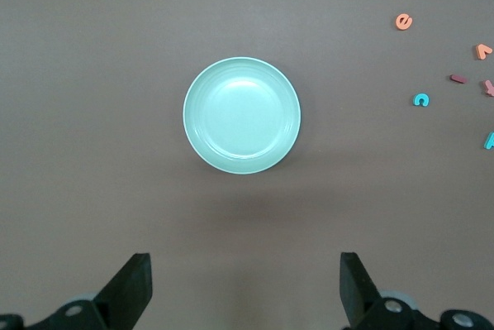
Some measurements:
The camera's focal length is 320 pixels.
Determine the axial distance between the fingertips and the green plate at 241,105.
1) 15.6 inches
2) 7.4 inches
1
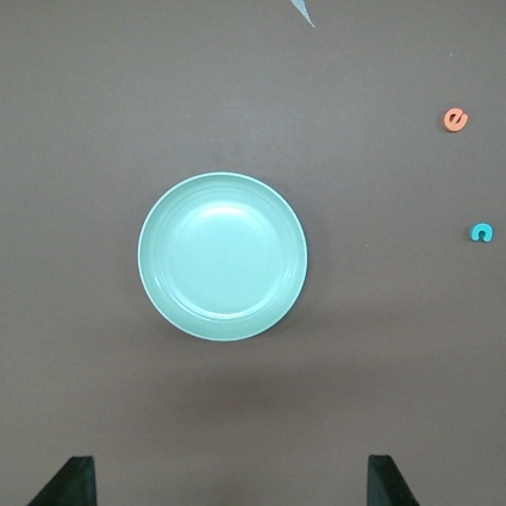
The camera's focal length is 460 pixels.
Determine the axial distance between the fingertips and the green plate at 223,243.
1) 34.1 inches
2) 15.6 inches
2
